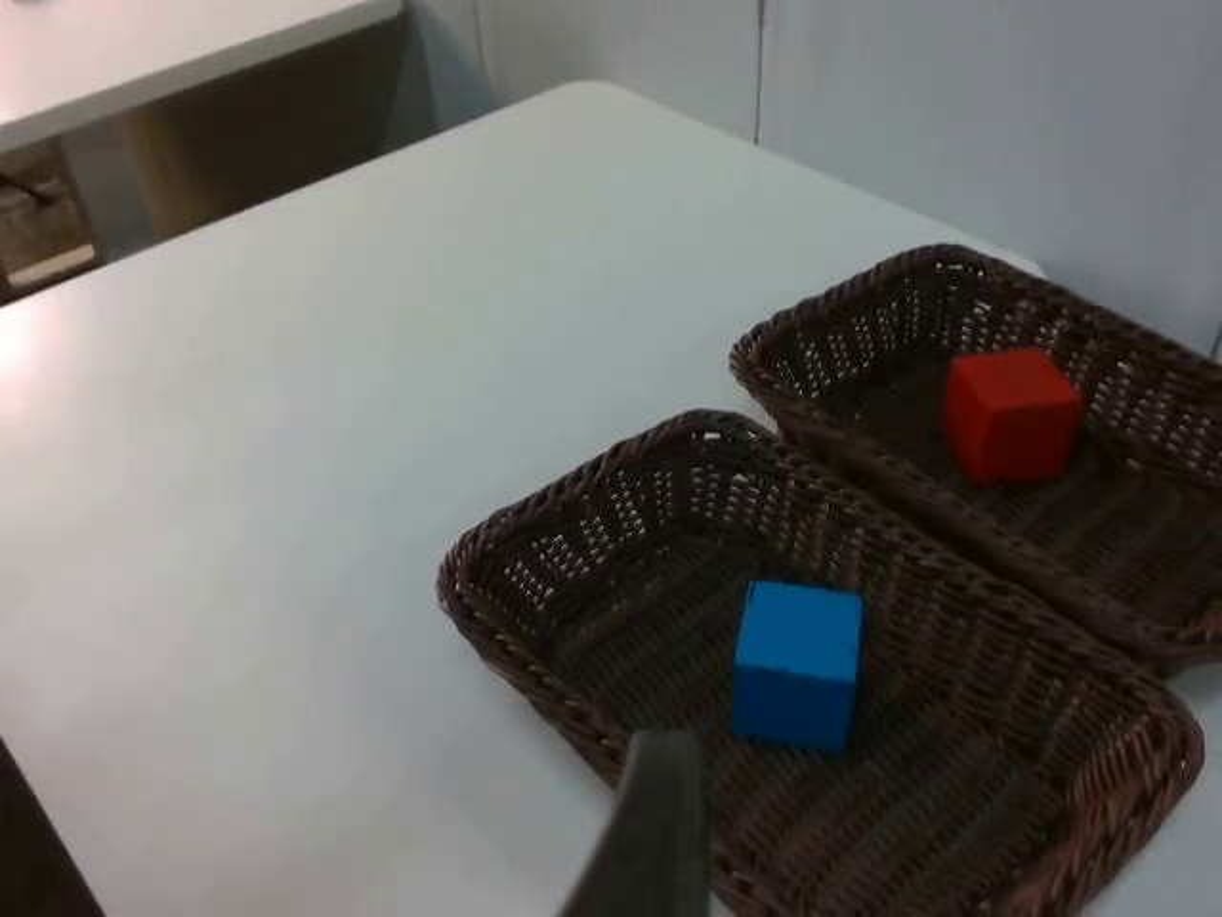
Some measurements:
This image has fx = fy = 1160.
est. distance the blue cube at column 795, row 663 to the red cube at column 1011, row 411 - 19.8cm.
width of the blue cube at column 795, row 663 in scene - 5.1cm.
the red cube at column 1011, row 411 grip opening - 6.8cm.
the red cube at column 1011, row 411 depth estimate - 58.8cm.
